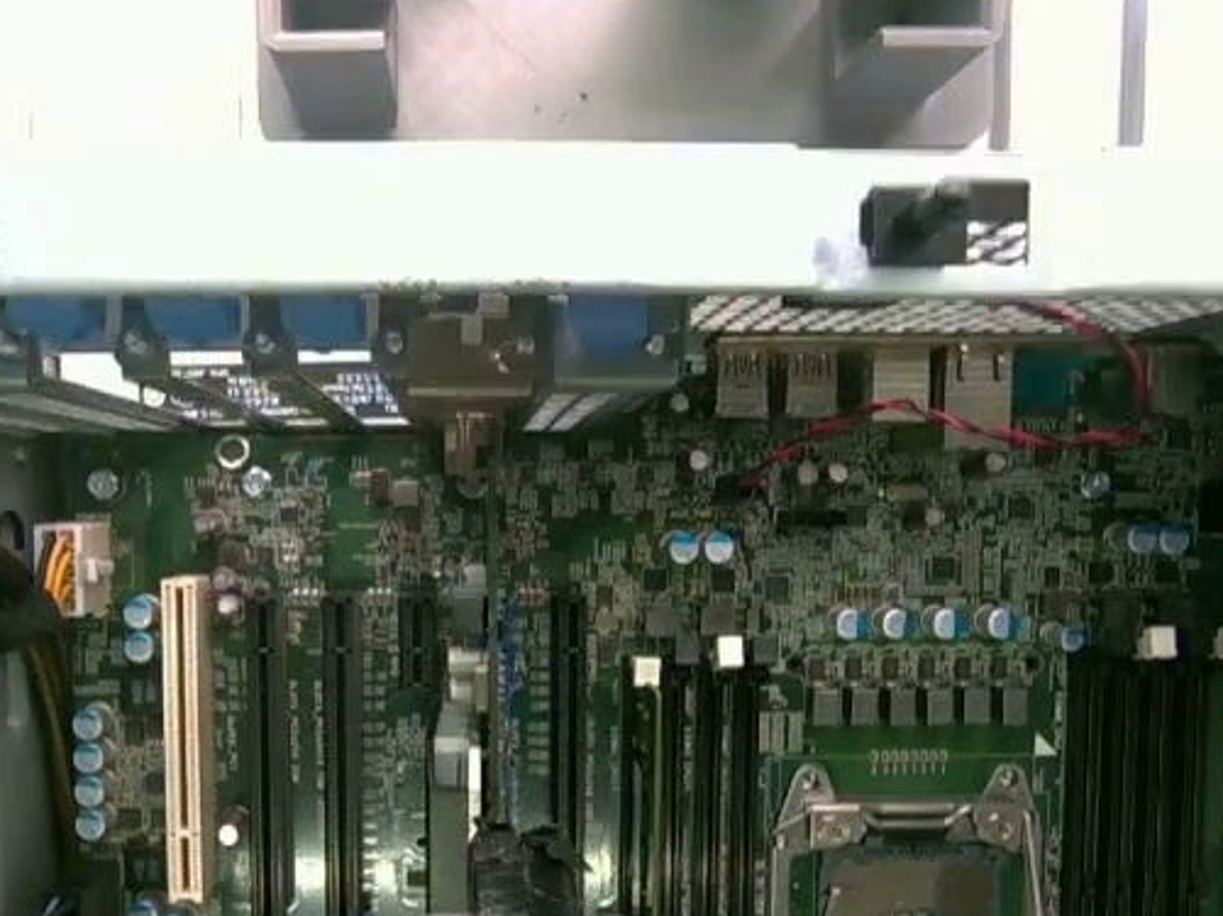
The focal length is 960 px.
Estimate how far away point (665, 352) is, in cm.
15.2
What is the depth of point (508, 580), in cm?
26.2
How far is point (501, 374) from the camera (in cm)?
14.9
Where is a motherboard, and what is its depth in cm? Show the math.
Position in the image: (733, 648)
Endpoints: (76, 692), (1082, 692)
Apparent size = 1082 - 76 = 1006 px
True size ≈ 27.6 cm
Distance = focal length * true size / apparent size = 960 * 27.6 / 1006 = 26.3 cm
